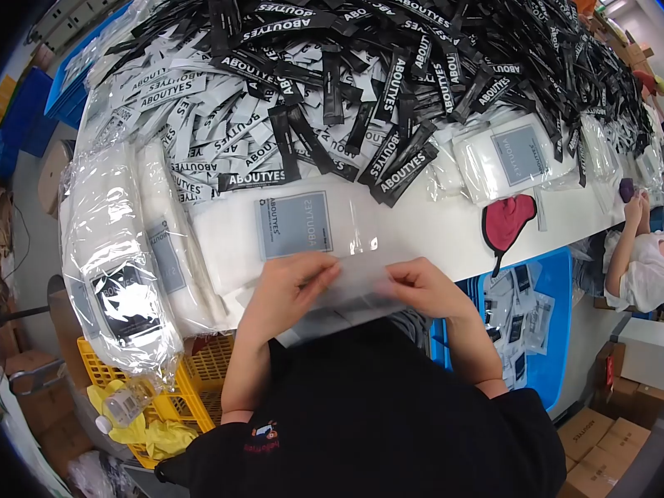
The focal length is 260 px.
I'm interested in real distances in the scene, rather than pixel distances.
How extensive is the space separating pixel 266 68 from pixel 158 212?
0.236 m

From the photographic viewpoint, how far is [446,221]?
38.6 centimetres

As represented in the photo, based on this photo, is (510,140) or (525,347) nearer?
(510,140)

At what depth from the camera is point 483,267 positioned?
1.278 ft

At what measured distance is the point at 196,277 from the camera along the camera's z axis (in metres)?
0.321

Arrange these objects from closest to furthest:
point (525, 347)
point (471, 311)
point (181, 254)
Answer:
point (471, 311)
point (181, 254)
point (525, 347)

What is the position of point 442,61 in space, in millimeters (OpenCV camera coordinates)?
(158, -284, 278)

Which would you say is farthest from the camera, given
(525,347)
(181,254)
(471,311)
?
(525,347)

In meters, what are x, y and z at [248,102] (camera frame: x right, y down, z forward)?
(-0.117, -0.196, 0.289)

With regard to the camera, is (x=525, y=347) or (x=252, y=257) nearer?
(x=252, y=257)

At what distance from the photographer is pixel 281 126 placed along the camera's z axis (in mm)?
305

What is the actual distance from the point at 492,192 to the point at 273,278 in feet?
1.126

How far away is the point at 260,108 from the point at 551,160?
469 mm

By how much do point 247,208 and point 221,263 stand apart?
8.7cm

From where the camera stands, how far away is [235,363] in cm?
27.5

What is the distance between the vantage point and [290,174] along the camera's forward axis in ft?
1.175

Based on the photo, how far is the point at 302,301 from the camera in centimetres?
25.6

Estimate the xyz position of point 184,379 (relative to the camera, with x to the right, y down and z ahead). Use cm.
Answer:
(-31.3, 26.7, 41.4)

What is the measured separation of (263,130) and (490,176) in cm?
34.2

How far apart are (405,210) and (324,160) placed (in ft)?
0.476

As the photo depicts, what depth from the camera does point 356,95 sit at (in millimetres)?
298

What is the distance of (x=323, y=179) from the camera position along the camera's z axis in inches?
14.43
